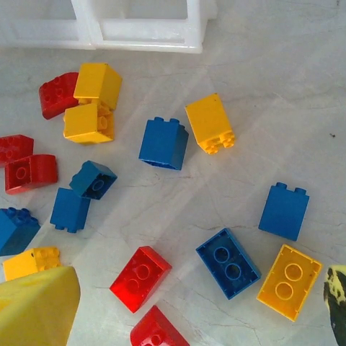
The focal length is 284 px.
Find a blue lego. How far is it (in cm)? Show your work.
Location: (228, 262)
Edges: (211, 238), (245, 288)
Apparent size = √((245 − 211)² + (288 − 238)²) = 60 px
True size ≈ 4.8 cm
Depth = focal length × true size ÷ apparent size = 284 × 4.8 ÷ 60 = 22.7 cm
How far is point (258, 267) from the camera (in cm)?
24.3
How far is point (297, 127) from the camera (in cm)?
25.6
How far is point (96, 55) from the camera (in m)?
0.335
